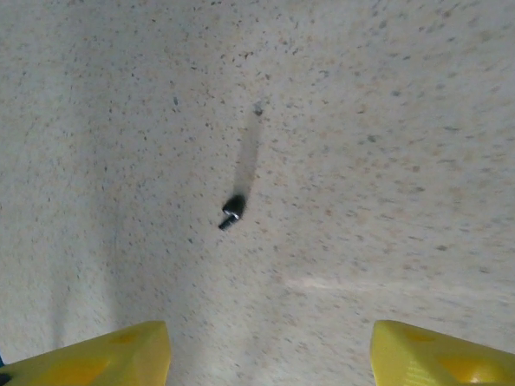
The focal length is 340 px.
**What lateral offset do the fingertips have to make up to be aligned with the dark earbud at <231, 211>?
A) 2.4 centimetres to the right
B) 2.4 centimetres to the left**
B

**Along the line the hand is pointing, how far ahead of the fingertips does the dark earbud at <231, 211> lie?
A) 7.5 centimetres
B) 4.1 centimetres
C) 13.9 centimetres**
C

